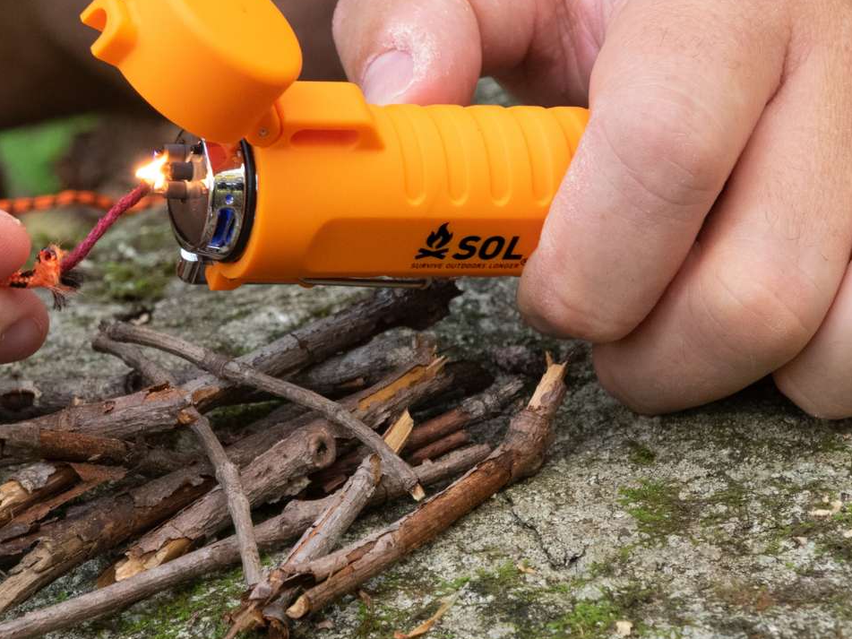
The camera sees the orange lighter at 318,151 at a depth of 12.0 inches.
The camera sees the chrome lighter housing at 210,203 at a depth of 12.1 inches.
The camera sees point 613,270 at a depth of 12.6 inches.
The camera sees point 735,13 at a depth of 12.7 inches.
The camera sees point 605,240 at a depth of 12.5 inches.
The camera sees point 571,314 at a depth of 12.8 inches.
